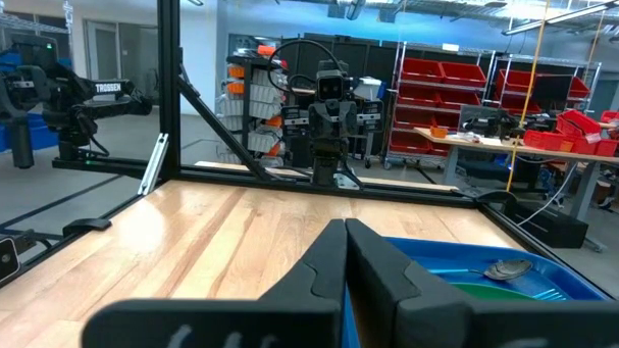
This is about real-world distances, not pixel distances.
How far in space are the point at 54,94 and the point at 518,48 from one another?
19.499ft

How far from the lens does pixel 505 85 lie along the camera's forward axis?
3.98 meters

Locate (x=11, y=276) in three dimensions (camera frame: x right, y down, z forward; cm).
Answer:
(-33.9, 11.6, 37.1)

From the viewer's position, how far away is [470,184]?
3.40 meters

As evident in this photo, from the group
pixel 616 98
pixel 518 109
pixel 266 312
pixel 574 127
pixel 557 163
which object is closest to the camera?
pixel 266 312

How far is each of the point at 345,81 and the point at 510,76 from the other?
4.29 m

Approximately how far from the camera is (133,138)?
12.562 feet

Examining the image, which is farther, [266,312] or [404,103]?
[404,103]

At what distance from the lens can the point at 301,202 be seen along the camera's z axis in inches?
27.78

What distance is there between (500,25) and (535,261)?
5703 millimetres

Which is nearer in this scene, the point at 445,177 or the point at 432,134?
the point at 432,134

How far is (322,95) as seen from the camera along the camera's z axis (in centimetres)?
60.4

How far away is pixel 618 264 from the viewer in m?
2.51

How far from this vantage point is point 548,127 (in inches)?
117.72

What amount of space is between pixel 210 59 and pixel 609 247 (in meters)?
5.36

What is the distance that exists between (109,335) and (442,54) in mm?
4867

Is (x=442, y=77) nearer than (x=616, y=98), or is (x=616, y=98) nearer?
(x=442, y=77)

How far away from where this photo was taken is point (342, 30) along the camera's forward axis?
5.23 meters

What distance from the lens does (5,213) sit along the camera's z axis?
2362 millimetres

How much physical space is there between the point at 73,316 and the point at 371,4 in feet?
18.65

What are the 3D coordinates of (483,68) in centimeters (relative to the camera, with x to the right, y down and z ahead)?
(231.9, -139.5, 435.5)

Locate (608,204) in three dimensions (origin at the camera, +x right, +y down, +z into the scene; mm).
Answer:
(3483, 358, 3791)

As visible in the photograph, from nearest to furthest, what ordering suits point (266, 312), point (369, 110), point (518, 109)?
point (266, 312) < point (369, 110) < point (518, 109)
